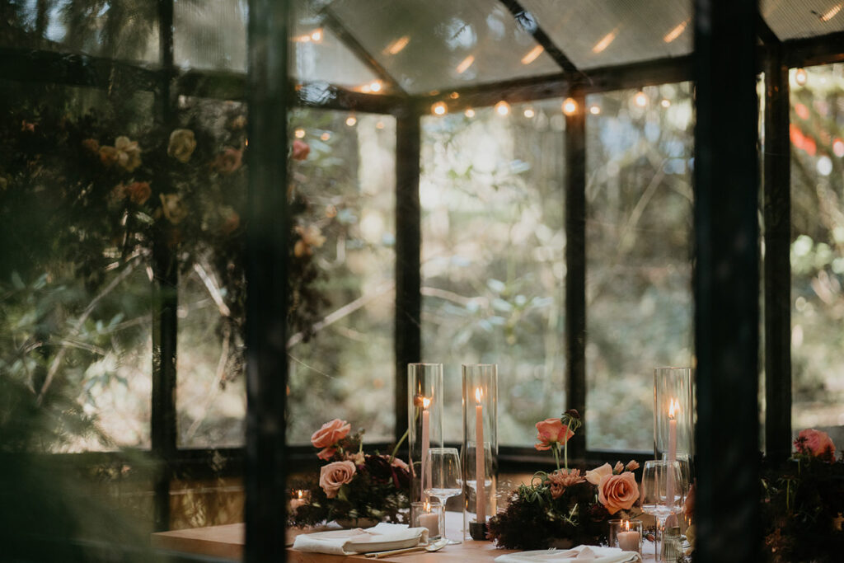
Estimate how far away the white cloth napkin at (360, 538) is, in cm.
230.5
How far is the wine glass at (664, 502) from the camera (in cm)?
225.2
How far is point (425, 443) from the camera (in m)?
2.49
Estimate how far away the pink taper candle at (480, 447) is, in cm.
252.3
